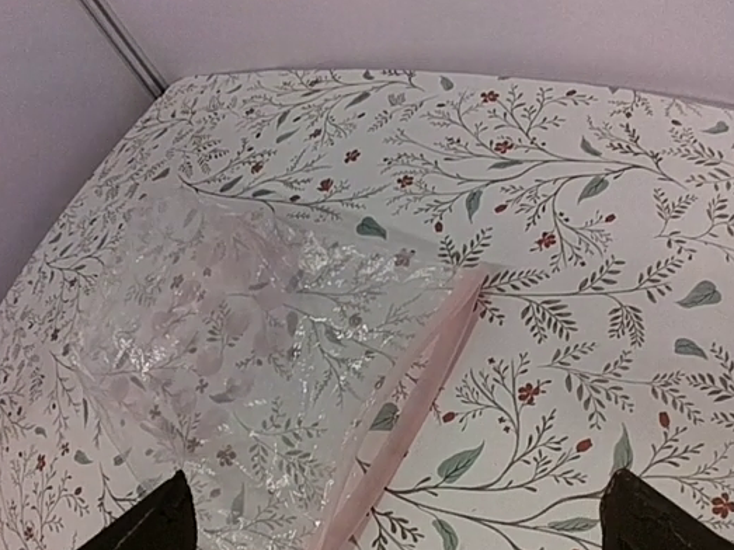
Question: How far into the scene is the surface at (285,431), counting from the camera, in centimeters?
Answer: The camera is 32.1 centimeters from the surface at (285,431).

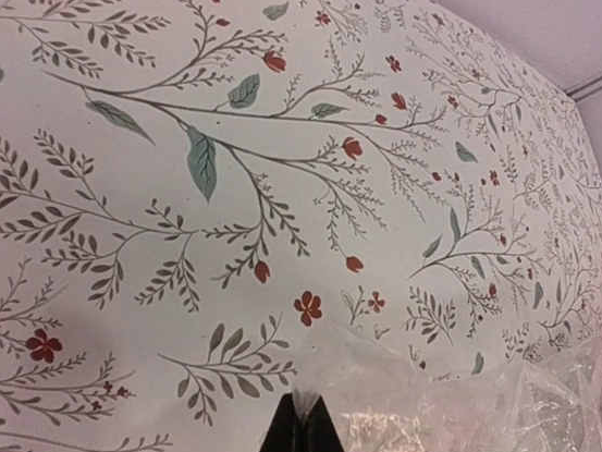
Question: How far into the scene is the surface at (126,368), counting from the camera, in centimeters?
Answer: The camera is 13.8 centimeters from the surface at (126,368).

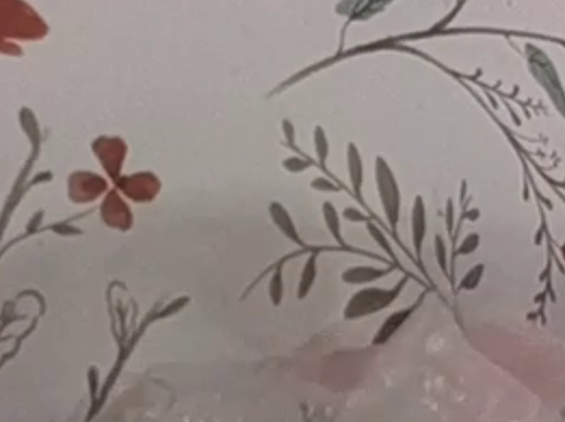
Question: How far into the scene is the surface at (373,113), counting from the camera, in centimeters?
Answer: The camera is 12.6 centimeters from the surface at (373,113).

